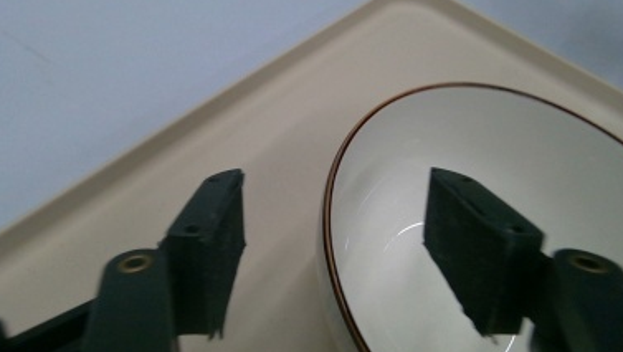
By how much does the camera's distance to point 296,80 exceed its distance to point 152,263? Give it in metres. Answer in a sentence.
From the viewpoint, point 296,80 is farther than point 152,263 by approximately 0.141 m.
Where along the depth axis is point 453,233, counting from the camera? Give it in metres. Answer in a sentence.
From the lens, point 453,233 is about 0.087 m away.
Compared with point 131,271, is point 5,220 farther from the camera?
yep
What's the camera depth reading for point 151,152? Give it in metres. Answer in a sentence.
The distance from the camera to point 151,152 is 0.159 m.
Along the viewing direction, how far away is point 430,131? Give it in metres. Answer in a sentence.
The depth at point 430,131 is 0.135 m.
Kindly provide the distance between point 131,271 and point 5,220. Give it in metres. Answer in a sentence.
The estimated distance from point 5,220 to point 131,271 is 0.121 m.
